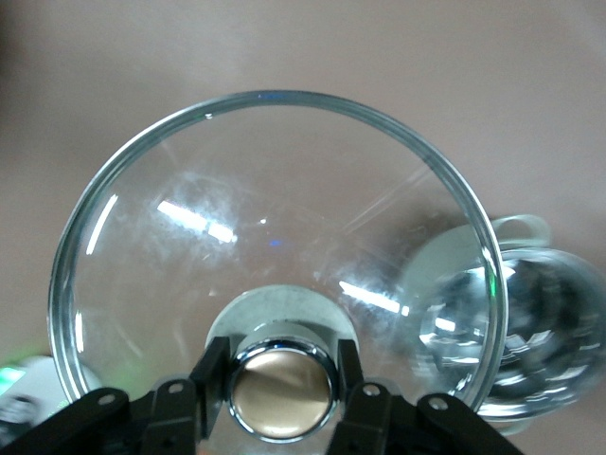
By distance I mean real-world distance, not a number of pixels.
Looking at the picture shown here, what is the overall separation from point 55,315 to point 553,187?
59.7cm

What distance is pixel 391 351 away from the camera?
0.753 feet

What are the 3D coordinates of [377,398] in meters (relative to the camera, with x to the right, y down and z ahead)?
(0.022, 0.051, 0.111)

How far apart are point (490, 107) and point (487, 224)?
372mm

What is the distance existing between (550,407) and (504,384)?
65 mm

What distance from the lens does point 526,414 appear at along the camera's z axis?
1.648 feet

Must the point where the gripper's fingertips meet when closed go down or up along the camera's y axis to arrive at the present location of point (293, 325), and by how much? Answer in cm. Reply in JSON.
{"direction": "up", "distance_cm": 2.4}

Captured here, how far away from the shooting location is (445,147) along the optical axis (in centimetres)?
51.7

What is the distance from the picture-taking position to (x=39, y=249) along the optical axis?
0.60 metres

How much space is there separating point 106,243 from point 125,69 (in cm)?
41.9

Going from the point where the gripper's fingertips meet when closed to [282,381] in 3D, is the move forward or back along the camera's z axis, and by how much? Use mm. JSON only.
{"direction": "back", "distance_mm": 25}

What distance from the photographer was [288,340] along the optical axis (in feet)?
0.46

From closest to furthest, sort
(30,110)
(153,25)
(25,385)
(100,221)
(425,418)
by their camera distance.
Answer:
(425,418) < (100,221) < (153,25) < (30,110) < (25,385)

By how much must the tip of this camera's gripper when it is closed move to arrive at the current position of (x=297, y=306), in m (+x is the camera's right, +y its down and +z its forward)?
(0.007, -0.029, 0.001)

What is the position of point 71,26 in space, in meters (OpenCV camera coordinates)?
(-0.327, -0.286, 0.507)

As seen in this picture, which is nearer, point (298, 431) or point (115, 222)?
point (298, 431)

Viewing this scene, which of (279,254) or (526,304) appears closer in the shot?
(279,254)

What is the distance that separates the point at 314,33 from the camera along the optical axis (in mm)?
490

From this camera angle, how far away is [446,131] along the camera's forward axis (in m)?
0.51

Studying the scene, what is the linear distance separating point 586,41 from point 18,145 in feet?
2.68

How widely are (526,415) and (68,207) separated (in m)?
0.75

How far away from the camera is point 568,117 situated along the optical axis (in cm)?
49.6

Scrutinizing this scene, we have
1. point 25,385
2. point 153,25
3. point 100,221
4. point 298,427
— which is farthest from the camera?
point 25,385

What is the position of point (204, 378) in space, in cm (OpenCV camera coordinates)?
(-3.4, 5.0, 12.4)

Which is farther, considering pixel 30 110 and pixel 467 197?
pixel 30 110

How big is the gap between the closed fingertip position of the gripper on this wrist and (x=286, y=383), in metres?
0.03

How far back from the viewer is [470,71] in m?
0.49
